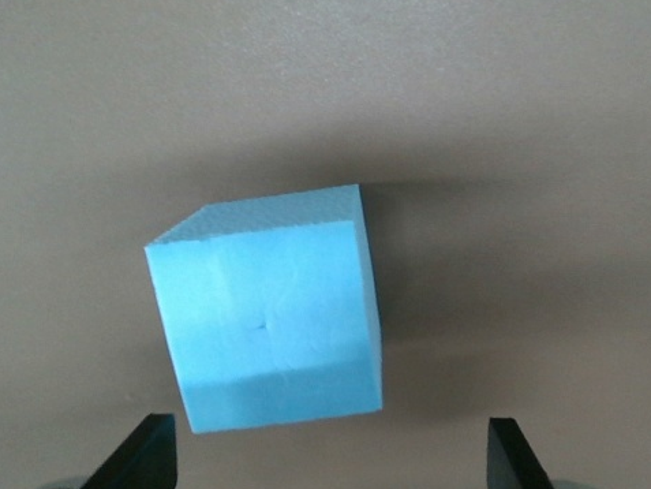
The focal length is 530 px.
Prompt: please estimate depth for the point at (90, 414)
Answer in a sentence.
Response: The depth is 244mm.

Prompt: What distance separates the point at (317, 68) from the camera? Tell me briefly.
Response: About 193mm from the camera.

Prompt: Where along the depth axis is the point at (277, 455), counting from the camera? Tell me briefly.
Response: 244mm or so.

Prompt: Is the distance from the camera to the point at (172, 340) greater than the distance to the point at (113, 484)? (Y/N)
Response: Y

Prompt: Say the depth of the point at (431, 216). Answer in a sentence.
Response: It's 206mm away.

